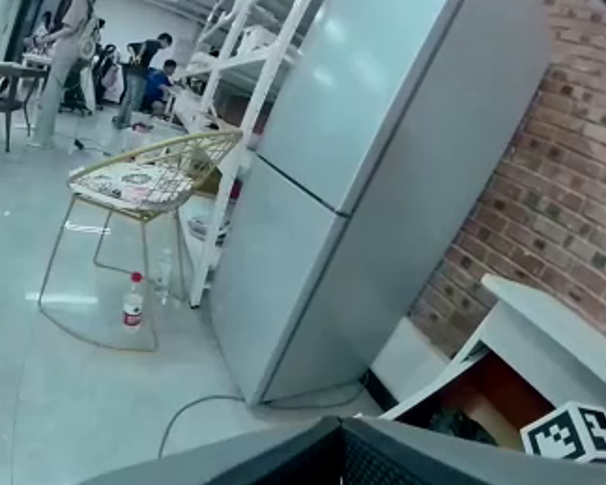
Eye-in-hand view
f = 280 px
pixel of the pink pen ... not in this picture
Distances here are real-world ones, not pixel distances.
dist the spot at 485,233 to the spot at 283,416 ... 92.4 cm
